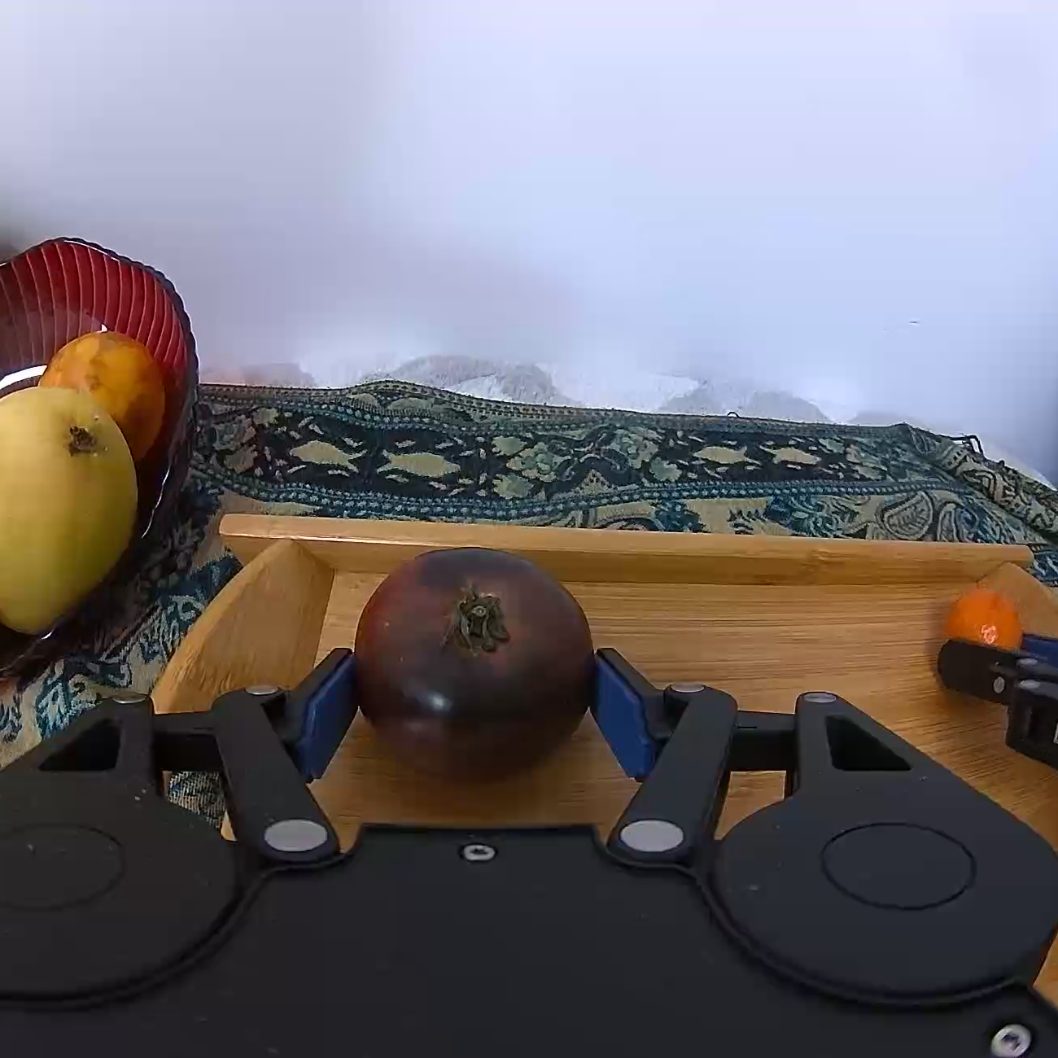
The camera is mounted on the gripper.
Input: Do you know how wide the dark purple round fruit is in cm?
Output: around 5.7 cm
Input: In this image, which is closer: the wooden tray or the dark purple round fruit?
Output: the dark purple round fruit
